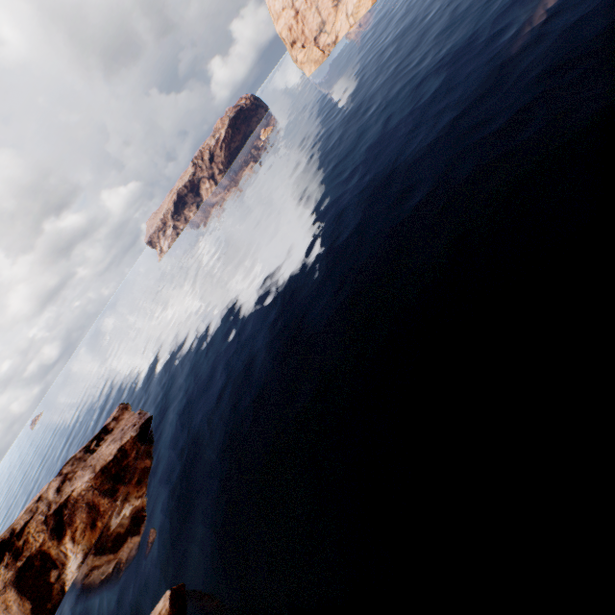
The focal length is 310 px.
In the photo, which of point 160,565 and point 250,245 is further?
point 250,245

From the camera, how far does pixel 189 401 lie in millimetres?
40625

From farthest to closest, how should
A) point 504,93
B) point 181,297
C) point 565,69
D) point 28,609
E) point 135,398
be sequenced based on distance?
point 181,297 > point 135,398 > point 28,609 > point 504,93 > point 565,69

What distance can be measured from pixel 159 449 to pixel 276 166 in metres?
65.2

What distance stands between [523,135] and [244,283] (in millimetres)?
37861

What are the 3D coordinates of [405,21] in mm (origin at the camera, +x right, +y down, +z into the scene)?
(18628, -54067, 58156)

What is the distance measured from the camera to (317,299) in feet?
100

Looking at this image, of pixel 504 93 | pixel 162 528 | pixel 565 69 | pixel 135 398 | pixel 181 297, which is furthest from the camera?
pixel 181 297

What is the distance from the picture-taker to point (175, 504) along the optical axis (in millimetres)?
30109

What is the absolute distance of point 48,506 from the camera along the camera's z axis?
40188 mm

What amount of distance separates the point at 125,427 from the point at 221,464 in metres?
31.6

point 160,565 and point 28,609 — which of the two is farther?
point 28,609

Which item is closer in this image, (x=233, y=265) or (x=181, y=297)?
(x=233, y=265)

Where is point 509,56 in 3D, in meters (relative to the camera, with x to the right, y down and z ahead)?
(18.38, -22.83, 27.94)

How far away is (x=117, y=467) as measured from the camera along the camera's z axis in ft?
139

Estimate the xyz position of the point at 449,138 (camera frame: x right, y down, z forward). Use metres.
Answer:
(12.97, -15.43, 28.14)

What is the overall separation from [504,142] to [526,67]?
28.8 ft

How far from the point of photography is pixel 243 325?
133ft

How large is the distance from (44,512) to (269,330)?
1523 inches

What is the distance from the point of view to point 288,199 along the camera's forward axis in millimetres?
54406

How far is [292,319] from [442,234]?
1626cm

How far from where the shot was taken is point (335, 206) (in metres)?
38.6

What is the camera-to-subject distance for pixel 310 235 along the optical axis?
39531 mm
